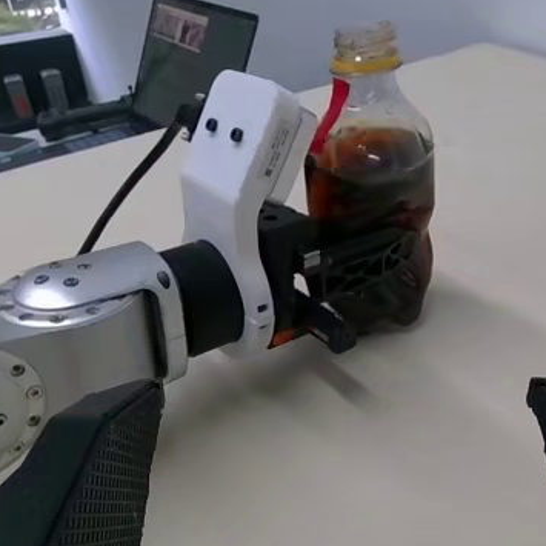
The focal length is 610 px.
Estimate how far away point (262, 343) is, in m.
0.268
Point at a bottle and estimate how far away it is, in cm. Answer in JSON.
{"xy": [369, 162], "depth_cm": 27.2}
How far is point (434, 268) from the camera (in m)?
0.374
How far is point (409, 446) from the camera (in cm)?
26.7
